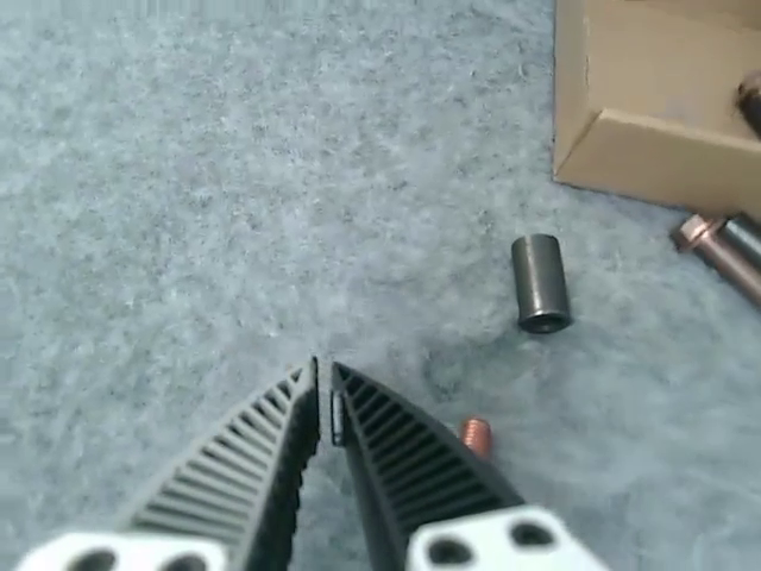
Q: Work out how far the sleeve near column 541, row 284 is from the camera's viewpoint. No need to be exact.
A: 17 centimetres
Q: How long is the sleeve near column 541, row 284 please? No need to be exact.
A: 3 centimetres
